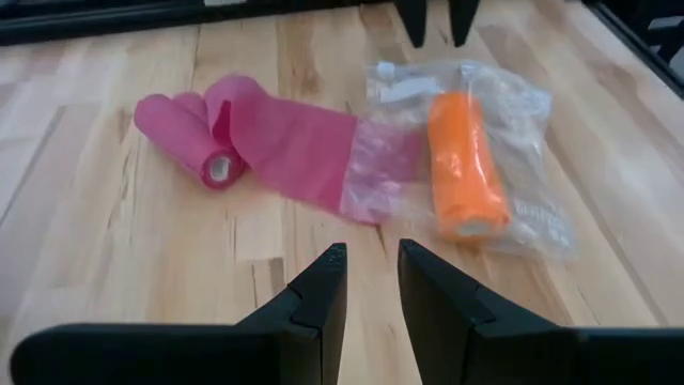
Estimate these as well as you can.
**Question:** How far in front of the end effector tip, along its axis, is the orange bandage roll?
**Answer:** 4.9 in

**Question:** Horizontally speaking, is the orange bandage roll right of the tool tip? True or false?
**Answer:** true

